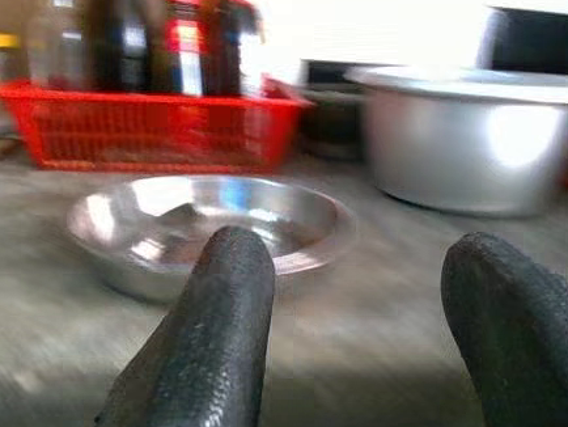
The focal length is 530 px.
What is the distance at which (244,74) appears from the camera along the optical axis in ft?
1.937

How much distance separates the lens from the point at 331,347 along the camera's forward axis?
282mm

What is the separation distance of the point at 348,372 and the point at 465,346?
0.665ft

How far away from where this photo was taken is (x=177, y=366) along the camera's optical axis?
6.2 cm

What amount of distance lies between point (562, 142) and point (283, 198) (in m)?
0.282

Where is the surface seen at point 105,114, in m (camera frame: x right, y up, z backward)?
(-0.186, 0.103, -0.560)

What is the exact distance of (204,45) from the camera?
598 mm

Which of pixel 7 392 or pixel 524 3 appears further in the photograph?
pixel 524 3

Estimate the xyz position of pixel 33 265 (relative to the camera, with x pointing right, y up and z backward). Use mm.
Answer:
(-167, -35, -362)

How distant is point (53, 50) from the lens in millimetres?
570

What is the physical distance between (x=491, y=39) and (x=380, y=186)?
1.449 ft

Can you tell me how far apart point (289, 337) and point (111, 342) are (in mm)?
92

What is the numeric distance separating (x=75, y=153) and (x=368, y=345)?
42.8 cm

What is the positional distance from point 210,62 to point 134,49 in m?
0.084

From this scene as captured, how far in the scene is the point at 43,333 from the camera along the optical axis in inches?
11.20

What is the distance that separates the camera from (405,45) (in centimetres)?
81.4

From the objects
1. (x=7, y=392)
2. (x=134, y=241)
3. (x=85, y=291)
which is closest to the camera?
(x=7, y=392)

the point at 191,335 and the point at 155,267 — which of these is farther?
the point at 155,267

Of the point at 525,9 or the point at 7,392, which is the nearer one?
the point at 7,392

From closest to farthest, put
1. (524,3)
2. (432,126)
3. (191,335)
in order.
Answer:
(191,335)
(432,126)
(524,3)

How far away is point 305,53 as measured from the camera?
0.803 m

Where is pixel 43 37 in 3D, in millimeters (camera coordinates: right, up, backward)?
(-254, 186, -568)

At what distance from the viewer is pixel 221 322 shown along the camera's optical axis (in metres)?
0.069
